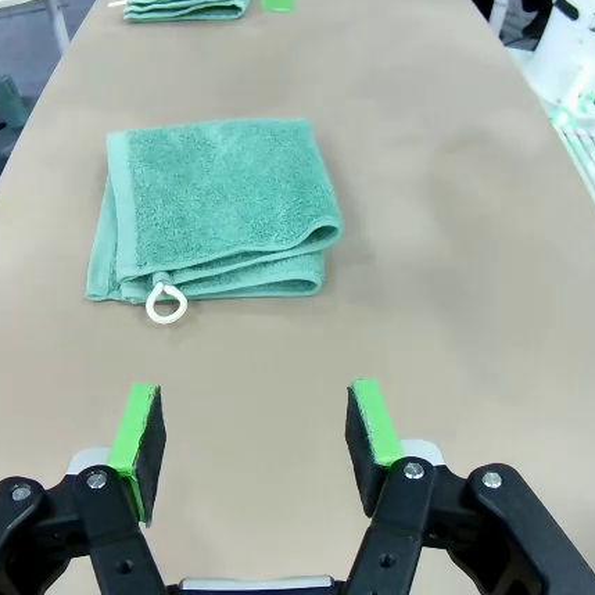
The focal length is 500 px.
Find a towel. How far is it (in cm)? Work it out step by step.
Position in the image: (221, 207)
Opposite edges: (101, 215), (336, 204)
Size in the image = √((336 - 101)² + (215 - 204)²) = 235 px
Real size ≈ 19.9 cm
Distance = focal length · real size / size in the image = 500 · 19.9 / 235 = 42.3 cm
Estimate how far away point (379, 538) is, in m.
0.078
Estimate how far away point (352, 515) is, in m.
0.280
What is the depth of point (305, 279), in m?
0.362
